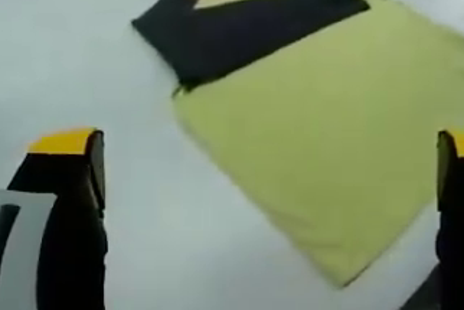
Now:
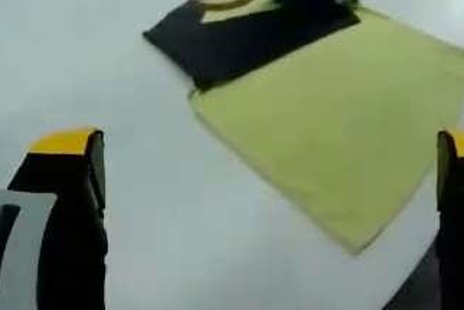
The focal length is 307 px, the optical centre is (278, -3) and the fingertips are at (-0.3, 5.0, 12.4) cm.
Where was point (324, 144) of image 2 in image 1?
[317, 156]
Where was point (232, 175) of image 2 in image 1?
[214, 186]
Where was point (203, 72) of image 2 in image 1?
[190, 67]
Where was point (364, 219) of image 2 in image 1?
[353, 251]
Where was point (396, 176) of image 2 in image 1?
[395, 196]
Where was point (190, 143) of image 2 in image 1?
[170, 149]
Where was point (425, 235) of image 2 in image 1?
[420, 268]
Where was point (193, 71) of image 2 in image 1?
[179, 66]
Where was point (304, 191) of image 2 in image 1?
[288, 211]
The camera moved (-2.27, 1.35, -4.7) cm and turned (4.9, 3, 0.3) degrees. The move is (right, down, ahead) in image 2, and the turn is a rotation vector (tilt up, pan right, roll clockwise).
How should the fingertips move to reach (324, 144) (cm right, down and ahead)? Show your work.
Same point in image 1: (317, 156)
Lens distortion: significant, but it mostly cancels in the depth
With the camera's turn undone = (317, 156) rotated by (-4.9, -3, -0.3) degrees = (303, 190)
Disparity in y = 190 - 144 = 46 px
Pixels from centre = 190 - (-3) = 193 px
Depth = (focal length * move down - pixels from centre * move ahead) / disparity = (307 * 1.35 - 193 * (-4.7)) / 46 = (414.45 - (-907.1)) / 46 = 1321.55 / 46 = 28.7 cm
Right of the camera: about 4.8 cm
Down from the camera: about 15.1 cm
Offset = (right, down, depth) - fingertips = (4.8, 15.1, 28.7) - (-0.3, 5.0, 12.4) = (5.1, 10.1, 16.3) cm
Would closing now pinch that exact spot? no
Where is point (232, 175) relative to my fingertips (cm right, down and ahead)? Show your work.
Same point in image 1: (214, 186)
Lens distortion: too large to triangulate
Depth: about 24.1 cm
Right of the camera: about -4.1 cm
Down from the camera: about 16.0 cm
Offset = (right, down, depth) - fingertips = (-4.1, 16.0, 24.1) - (-0.3, 5.0, 12.4) = (-3.8, 11.0, 11.7) cm
Would closing now pinch that exact spot? no
